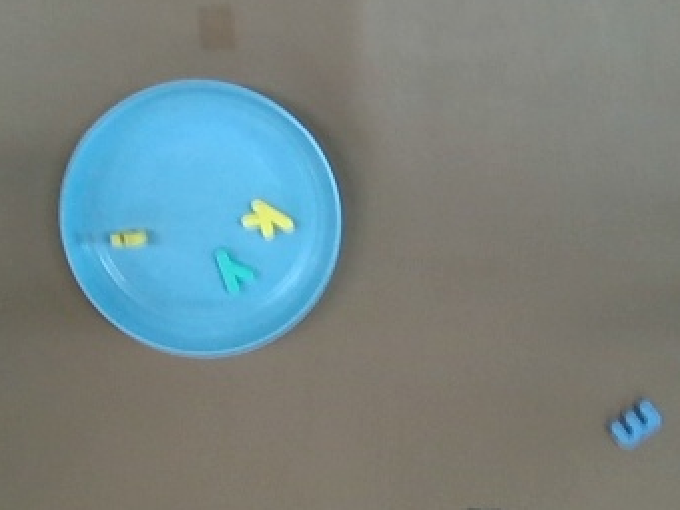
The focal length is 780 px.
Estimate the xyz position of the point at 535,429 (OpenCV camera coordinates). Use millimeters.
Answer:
(153, 137, 623)

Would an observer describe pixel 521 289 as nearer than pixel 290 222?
No

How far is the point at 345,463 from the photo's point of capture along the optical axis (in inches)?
24.26

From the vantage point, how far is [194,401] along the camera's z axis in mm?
594

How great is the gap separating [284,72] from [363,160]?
85 millimetres

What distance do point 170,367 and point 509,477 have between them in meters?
0.283

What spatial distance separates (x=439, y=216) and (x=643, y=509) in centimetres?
30.0

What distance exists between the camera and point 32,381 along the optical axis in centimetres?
58.0

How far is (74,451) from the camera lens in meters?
0.596

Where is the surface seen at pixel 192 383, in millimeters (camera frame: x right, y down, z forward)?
(-114, 99, 590)

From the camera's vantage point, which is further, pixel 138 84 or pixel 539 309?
pixel 539 309

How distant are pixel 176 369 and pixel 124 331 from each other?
49 millimetres

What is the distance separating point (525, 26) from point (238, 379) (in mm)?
334

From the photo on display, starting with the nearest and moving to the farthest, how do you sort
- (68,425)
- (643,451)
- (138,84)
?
(138,84), (68,425), (643,451)

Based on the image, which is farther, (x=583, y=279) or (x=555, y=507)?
(x=555, y=507)

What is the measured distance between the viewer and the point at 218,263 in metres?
0.564

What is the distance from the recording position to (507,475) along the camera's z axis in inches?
24.79

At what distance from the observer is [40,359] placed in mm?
576

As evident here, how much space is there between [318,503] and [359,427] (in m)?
0.073

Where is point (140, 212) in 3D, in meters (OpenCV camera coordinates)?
(-0.144, -0.031, 0.550)

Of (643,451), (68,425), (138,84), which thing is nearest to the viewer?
(138,84)

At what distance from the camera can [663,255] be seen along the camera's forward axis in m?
0.598

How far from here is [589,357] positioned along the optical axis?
2.009 ft
